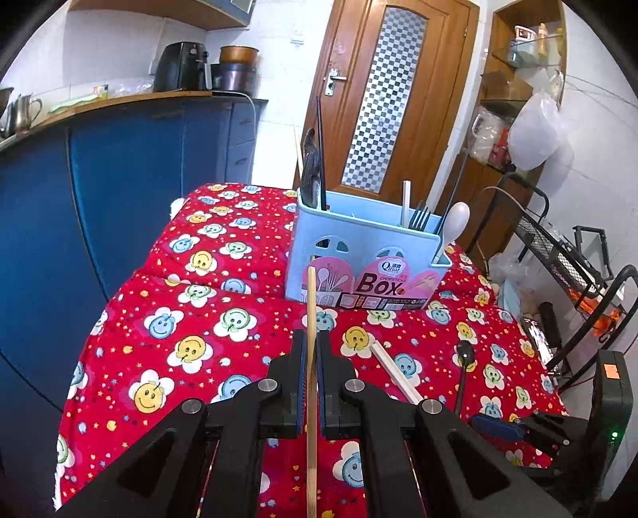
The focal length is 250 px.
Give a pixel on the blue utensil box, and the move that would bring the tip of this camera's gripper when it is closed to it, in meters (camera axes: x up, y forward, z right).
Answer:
(359, 255), offset (0.052, 0.104, 0.044)

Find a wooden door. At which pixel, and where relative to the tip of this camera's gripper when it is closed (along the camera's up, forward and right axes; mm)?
(391, 92), offset (1076, 956, 447)

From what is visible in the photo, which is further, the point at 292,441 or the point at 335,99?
the point at 335,99

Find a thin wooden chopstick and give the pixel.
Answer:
(311, 302)

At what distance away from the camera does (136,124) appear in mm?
448

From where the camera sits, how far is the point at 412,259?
0.800 feet

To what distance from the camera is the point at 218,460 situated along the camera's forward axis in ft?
0.14

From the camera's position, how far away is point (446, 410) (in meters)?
0.06

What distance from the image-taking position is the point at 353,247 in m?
0.23

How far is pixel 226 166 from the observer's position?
1.13 metres

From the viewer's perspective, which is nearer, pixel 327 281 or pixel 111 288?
pixel 327 281

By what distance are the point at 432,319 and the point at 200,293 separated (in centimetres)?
27.8

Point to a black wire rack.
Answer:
[558, 247]

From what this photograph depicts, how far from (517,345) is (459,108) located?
145.7 centimetres

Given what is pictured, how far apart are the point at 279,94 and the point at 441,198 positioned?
3.797 feet

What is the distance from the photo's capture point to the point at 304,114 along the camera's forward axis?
1.26 meters

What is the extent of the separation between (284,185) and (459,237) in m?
1.12

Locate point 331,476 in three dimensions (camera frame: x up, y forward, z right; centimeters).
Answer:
(-14.7, 13.3, 1.3)

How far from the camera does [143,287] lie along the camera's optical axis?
0.23 m

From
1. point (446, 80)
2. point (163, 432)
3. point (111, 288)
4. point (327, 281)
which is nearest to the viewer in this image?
point (163, 432)

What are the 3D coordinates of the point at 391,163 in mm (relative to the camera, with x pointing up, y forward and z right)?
(668, 1354, 475)
